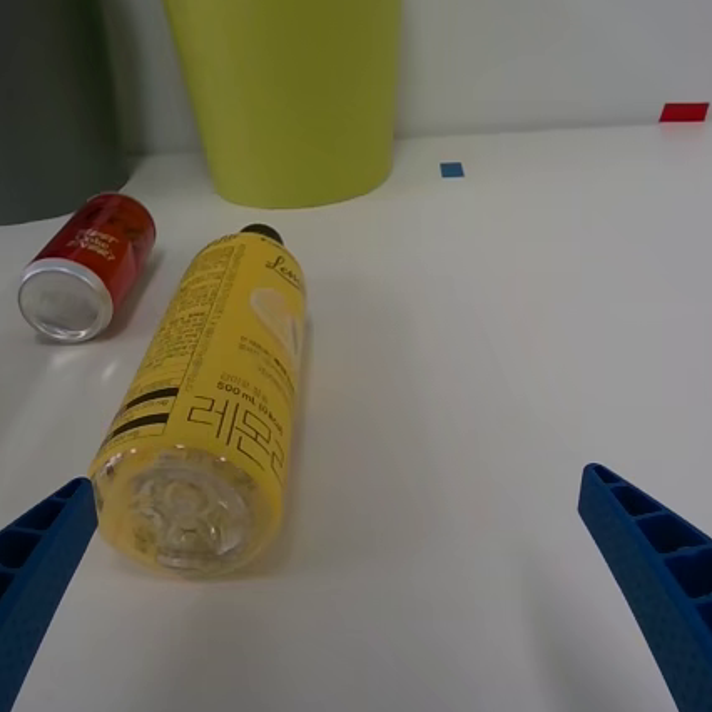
nearer the camera? the gray bin at (15, 57) or the red can at (89, 268)
(A) the gray bin
(B) the red can
(B) the red can
nearer the camera? the yellow plastic bottle at (216, 400) or the light green bin at (283, 34)
(A) the yellow plastic bottle
(B) the light green bin
(A) the yellow plastic bottle
In the real world, how wide is the red can at (89, 268)?
(A) 10.6 centimetres
(B) 5.2 centimetres
(B) 5.2 centimetres
For a 10 centimetres opening, is the yellow plastic bottle at (216, 400) narrow enough?
(A) No
(B) Yes
(B) Yes
